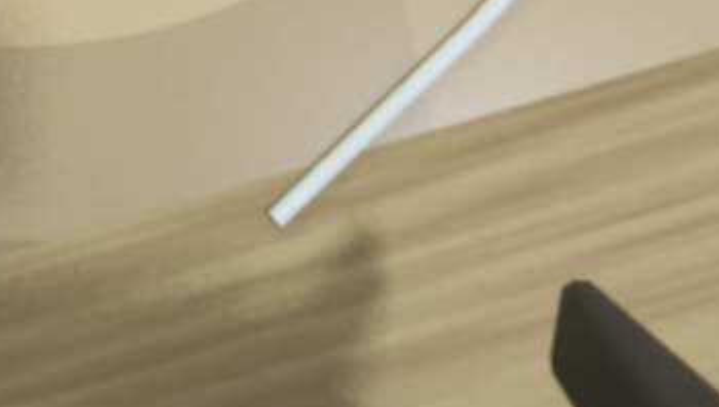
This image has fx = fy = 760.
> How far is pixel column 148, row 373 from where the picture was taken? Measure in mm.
160
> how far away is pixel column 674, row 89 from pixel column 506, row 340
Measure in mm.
64
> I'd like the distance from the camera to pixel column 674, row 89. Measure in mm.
175
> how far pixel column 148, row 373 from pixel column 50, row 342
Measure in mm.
22
